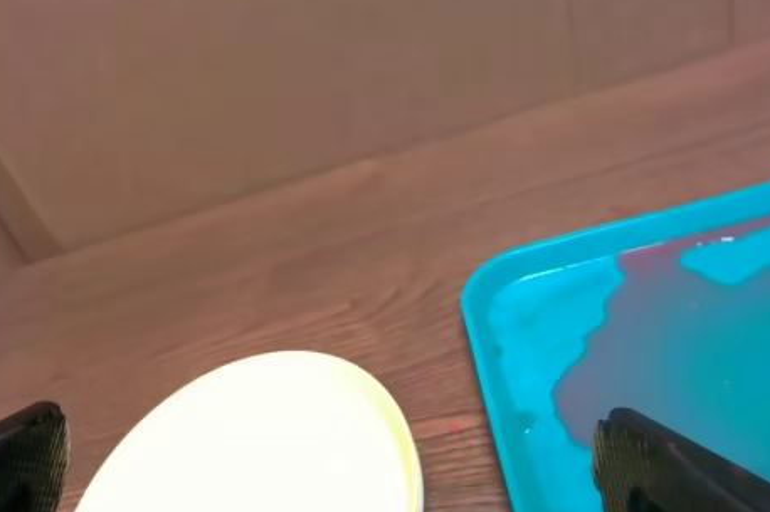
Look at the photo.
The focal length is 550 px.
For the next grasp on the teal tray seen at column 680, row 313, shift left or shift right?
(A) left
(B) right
(B) right
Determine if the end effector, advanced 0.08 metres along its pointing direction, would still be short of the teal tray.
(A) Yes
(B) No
(A) Yes
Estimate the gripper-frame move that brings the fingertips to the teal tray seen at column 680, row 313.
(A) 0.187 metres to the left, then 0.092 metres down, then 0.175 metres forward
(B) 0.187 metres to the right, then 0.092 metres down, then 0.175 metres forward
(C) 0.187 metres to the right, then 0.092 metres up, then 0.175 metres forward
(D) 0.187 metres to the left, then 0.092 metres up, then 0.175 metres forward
(B) 0.187 metres to the right, then 0.092 metres down, then 0.175 metres forward
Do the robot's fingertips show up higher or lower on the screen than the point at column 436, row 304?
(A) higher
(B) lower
(B) lower
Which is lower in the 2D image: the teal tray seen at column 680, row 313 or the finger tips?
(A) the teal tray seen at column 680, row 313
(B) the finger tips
(B) the finger tips
